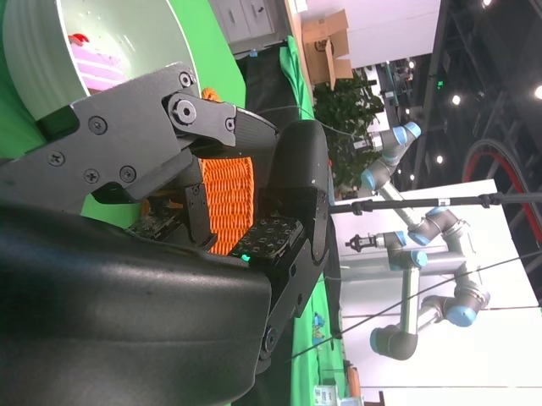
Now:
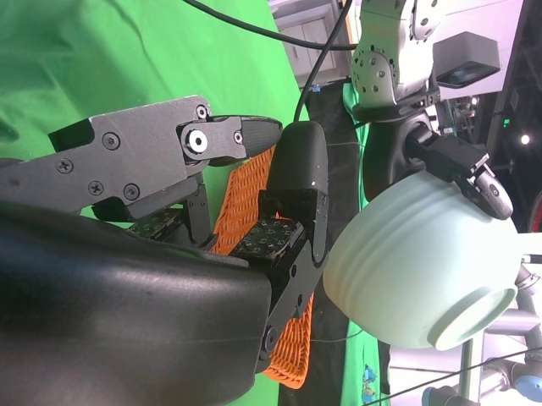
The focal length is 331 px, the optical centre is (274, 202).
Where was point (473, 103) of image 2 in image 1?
[411, 67]
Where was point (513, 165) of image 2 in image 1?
[447, 125]
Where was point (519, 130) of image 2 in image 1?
[451, 91]
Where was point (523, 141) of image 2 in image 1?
[455, 102]
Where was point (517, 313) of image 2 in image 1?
[447, 255]
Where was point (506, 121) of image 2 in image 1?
[440, 83]
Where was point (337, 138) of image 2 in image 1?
[276, 102]
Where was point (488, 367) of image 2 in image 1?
[424, 304]
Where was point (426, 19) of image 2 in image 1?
out of view
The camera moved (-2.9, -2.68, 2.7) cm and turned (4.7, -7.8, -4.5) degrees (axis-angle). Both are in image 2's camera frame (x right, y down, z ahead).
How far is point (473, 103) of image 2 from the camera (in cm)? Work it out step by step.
In image 1: (411, 67)
Lens distortion: small
Corrected for the turn = (411, 67) rotated by (-4.7, 7.8, 4.5) degrees = (472, 103)
Disparity in x = 472 - 473 = -1 px, too small to triangulate
Depth by eye ~ 499.0 cm
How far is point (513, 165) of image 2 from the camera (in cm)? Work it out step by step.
In image 1: (447, 125)
Lens distortion: small
Corrected for the turn = (447, 125) rotated by (-4.7, 7.8, 4.5) degrees = (511, 164)
Disparity in x = 511 - 513 = -2 px, too small to triangulate
Depth by eye ~ 513.4 cm
